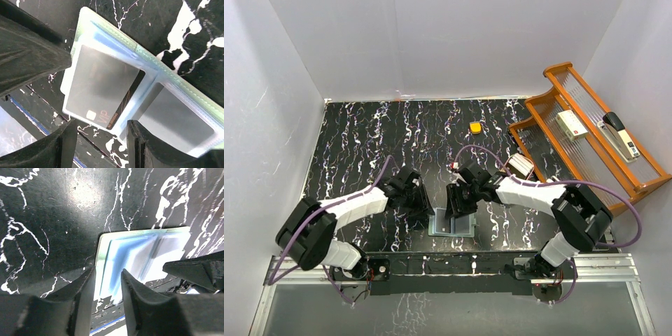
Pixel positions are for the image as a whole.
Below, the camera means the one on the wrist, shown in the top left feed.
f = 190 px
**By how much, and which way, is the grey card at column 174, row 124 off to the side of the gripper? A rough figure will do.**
6 cm to the right.

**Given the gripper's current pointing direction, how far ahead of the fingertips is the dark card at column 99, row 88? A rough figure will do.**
4 cm.

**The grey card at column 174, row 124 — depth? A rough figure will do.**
15 cm.

